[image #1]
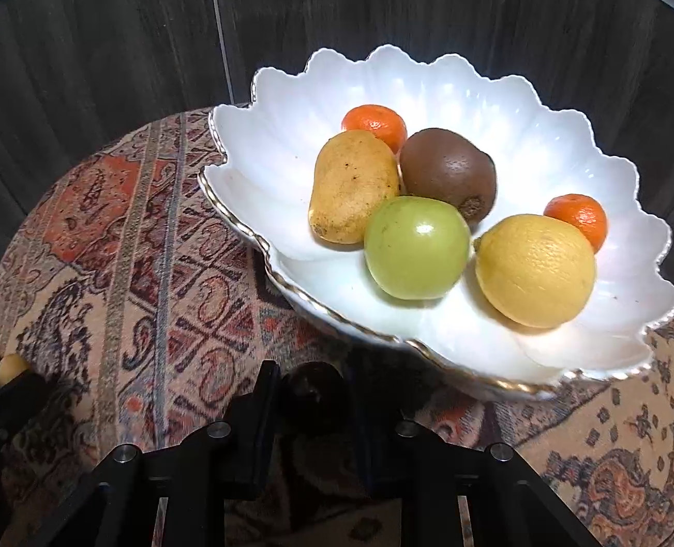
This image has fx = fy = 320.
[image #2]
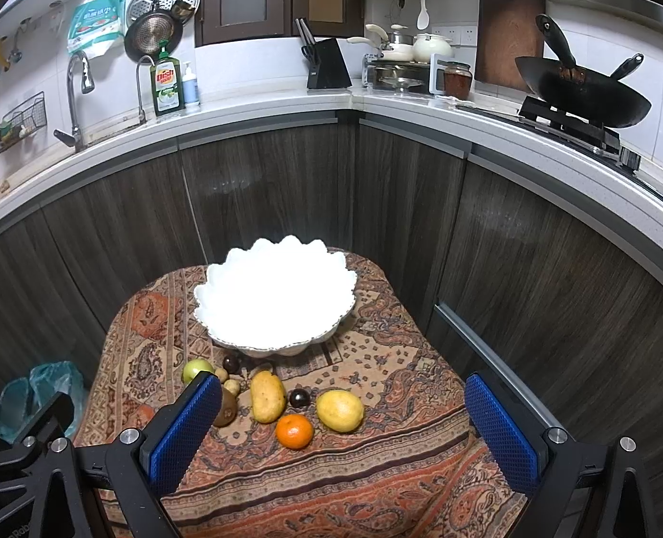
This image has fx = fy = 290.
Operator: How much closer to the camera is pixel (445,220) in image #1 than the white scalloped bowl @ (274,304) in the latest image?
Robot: 419 millimeters
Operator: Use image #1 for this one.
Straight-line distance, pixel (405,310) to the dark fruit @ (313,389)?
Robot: 64 millimeters
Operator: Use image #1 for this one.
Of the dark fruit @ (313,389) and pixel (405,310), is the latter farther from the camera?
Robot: Yes
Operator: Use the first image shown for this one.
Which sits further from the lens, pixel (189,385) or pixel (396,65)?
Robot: Pixel (396,65)
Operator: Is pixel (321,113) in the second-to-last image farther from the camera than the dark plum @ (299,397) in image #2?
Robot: No
